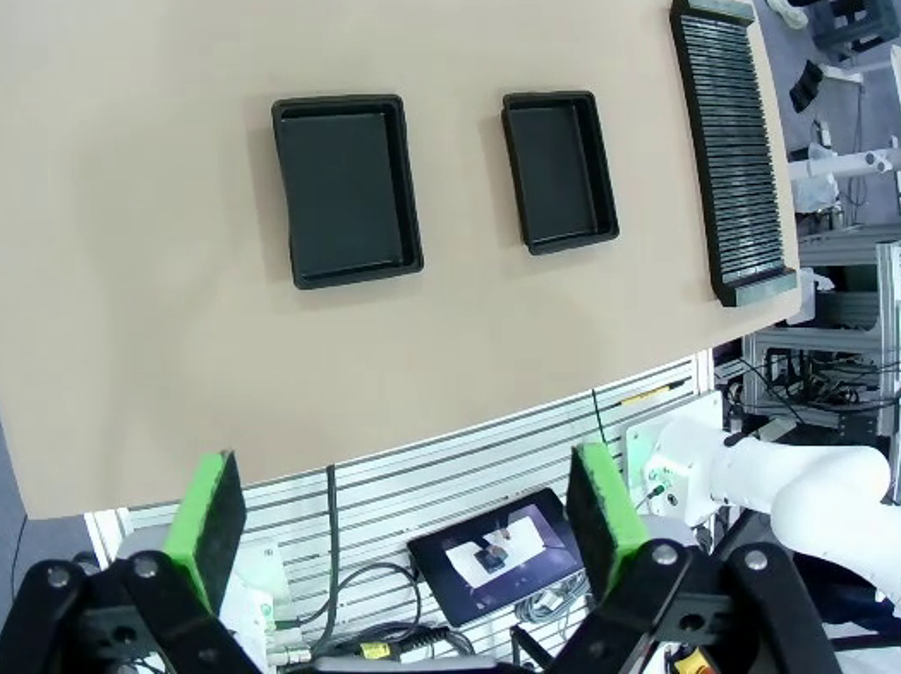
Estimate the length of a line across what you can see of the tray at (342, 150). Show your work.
True size ≈ 13.1 cm
Edges: (285, 196), (410, 179)
Size in pixels = √((410 − 285)² + (196 − 179)²) = 126 px
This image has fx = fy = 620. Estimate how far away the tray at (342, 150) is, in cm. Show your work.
Depth = focal length × true size ÷ size in pixels = 620 × 13.1 ÷ 126 = 64.5 cm
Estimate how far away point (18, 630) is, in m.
0.082
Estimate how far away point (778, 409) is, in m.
1.937
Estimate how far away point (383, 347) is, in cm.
65.9
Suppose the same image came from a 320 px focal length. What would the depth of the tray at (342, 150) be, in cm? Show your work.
Depth = focal length × true size ÷ size in pixels = 320 × 13.1 ÷ 126 = 33.3 cm
